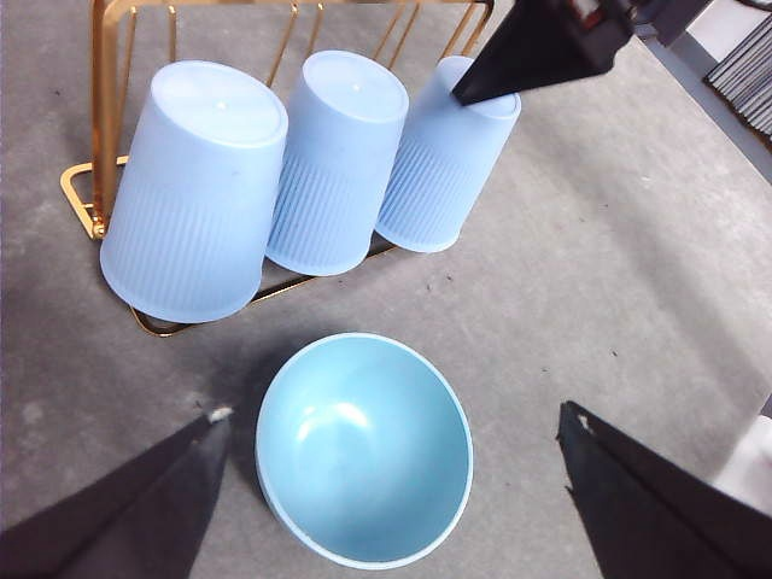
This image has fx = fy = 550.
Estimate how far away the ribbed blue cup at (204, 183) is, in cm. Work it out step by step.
Physical size: about 12.7 cm
Opposite edges: (165, 318), (237, 70)
Size in the image = sqrt((237 - 165)^2 + (318 - 70)^2) = 258 px
Depth = focal length * physical size / size in the image = 550 * 12.7 / 258 = 27.1 cm
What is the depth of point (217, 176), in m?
0.231
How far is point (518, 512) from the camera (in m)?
0.366
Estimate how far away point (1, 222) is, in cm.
32.1
